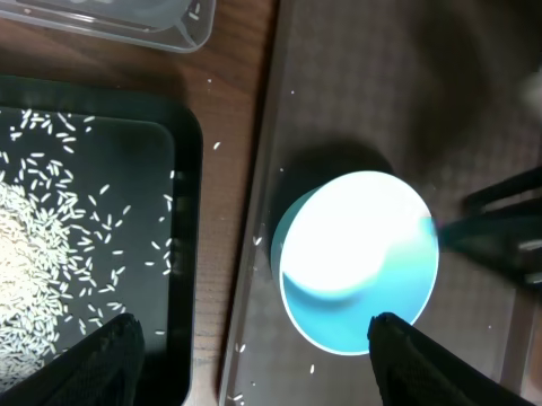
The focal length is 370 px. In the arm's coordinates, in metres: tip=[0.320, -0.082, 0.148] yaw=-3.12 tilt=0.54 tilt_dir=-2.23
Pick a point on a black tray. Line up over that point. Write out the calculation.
Black tray: at (181, 226)
Where the gripper would land: (169, 244)
Offset right in the picture ≈ 0.006 m
Offset up in the picture ≈ 0.013 m
Picture right, in the arm's axes = (cos(yaw), sin(yaw)) = (cos(-3.12), sin(-3.12)) = (-1.000, -0.022)
Picture up, in the arm's axes = (-sin(yaw), cos(yaw)) = (0.022, -1.000)
Move = offset right × picture right + offset up × picture up = 0.006 × (-1.000, -0.022) + 0.013 × (0.022, -1.000) = (-0.006, -0.013) m
Goal = tip + move = (0.320, -0.082) + (-0.006, -0.013) = (0.314, -0.095) m
Length of the move = √((-0.006)² + (-0.013)²) = 0.014 m
Lined up to begin with (within 0.02 m)? 0.014 < 0.02, so yes
